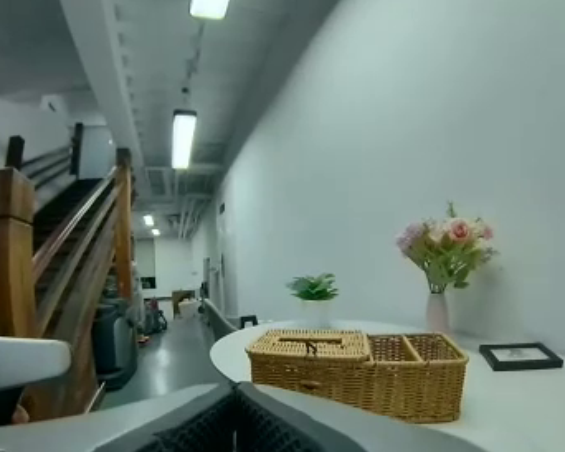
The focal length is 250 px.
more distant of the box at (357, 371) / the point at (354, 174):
point at (354, 174)
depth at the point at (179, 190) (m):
4.45
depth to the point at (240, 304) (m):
2.82
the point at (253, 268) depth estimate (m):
2.38
